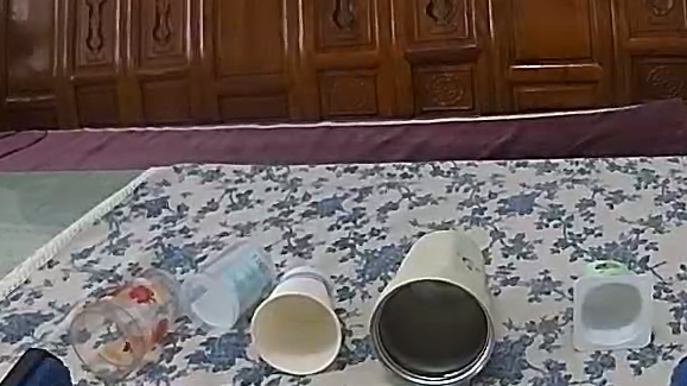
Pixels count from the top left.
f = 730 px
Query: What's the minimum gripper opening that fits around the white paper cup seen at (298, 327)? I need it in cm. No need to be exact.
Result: roughly 7 centimetres
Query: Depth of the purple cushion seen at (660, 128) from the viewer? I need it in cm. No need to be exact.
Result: That's 135 centimetres.
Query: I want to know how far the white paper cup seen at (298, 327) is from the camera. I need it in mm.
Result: The camera is 565 millimetres from the white paper cup seen at (298, 327).
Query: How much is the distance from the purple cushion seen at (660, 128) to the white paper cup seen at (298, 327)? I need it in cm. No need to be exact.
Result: Roughly 101 centimetres.
